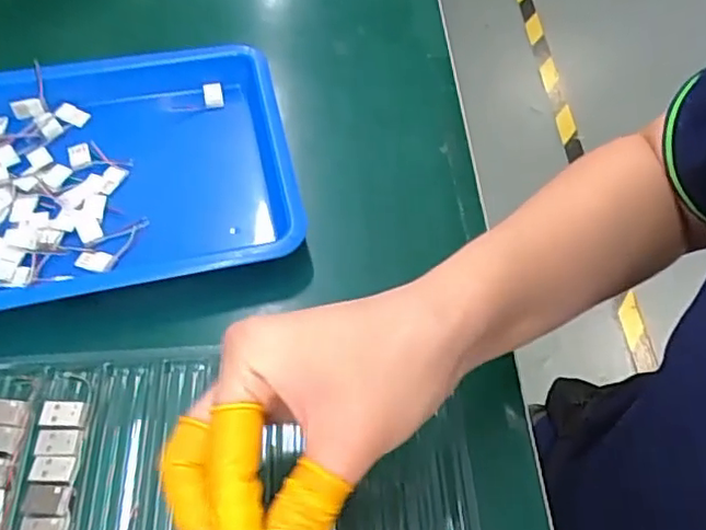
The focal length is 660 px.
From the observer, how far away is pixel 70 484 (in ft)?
1.018

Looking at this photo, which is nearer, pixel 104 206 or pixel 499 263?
pixel 499 263

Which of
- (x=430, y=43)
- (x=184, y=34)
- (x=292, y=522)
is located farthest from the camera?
(x=184, y=34)

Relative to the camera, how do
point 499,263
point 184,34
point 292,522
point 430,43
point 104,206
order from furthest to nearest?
1. point 184,34
2. point 430,43
3. point 104,206
4. point 499,263
5. point 292,522

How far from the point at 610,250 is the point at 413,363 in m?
0.144

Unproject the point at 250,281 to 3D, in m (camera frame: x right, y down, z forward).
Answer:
(-0.055, 0.009, 0.361)

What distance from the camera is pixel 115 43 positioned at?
579 mm

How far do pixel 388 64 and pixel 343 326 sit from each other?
0.292 meters

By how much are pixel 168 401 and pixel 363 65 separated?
0.890 feet

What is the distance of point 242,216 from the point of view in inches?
15.59

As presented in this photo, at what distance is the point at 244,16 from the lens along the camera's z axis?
1.779 ft

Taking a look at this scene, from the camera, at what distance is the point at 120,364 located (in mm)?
345

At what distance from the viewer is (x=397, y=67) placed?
472 millimetres

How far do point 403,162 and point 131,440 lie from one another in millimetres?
226

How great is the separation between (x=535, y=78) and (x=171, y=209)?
4.597 ft

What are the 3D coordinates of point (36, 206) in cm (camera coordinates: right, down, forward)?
(-18.2, -3.4, 39.0)

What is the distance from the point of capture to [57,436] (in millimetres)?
322

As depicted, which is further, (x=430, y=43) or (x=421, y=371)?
(x=430, y=43)

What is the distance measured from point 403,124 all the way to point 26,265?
243mm

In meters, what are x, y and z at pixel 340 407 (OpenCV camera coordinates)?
(-0.004, 0.048, 0.227)

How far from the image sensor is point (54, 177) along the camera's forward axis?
0.402 m

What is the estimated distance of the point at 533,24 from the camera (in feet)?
5.562

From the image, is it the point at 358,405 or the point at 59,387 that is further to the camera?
the point at 59,387
